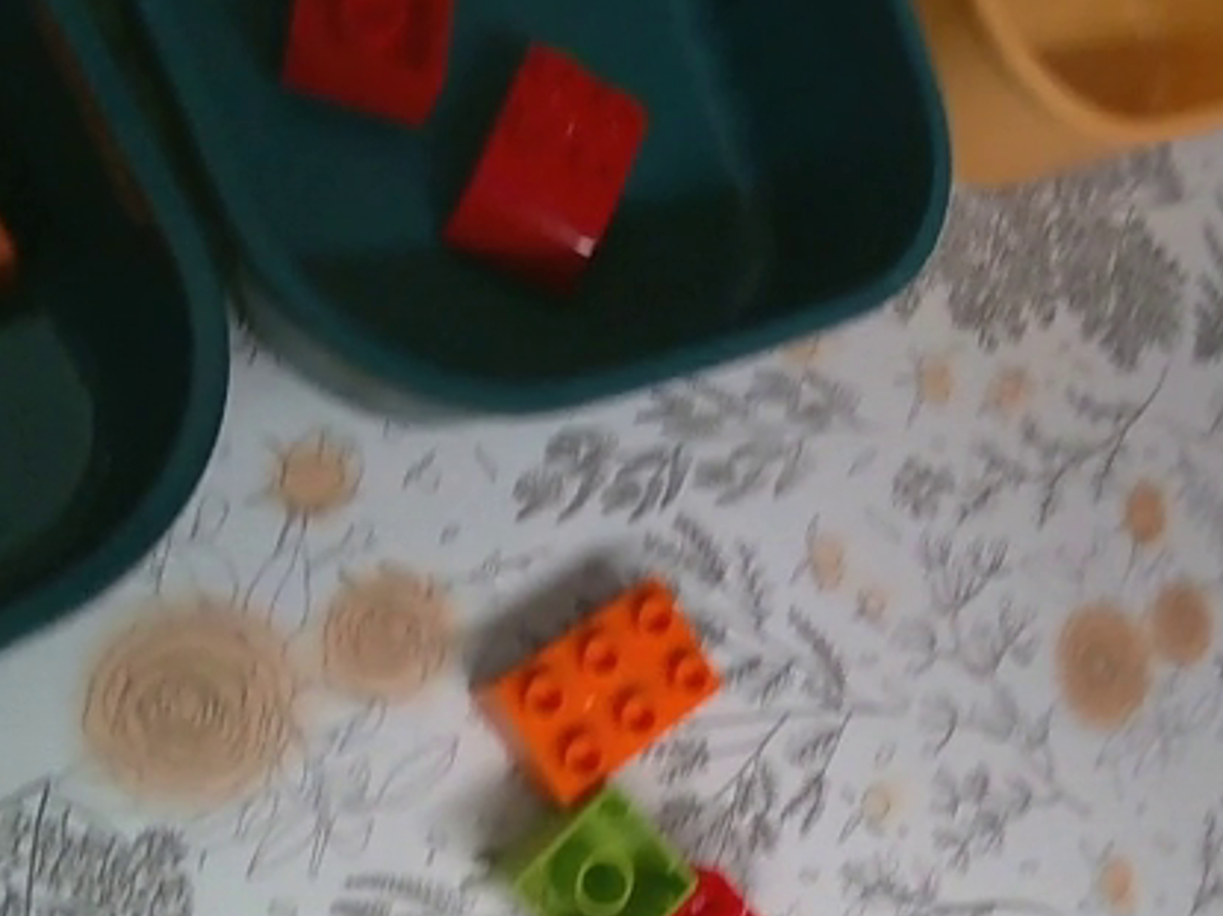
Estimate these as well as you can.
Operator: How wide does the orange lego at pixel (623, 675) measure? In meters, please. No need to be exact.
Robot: 0.03 m or so.
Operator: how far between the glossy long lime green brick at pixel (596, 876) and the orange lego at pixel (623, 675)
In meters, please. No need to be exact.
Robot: I'd say 0.04 m.
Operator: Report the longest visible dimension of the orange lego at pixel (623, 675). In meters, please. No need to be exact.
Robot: Approximately 0.05 m.
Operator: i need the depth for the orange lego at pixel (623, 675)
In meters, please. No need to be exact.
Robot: It's roughly 0.26 m from the lens.
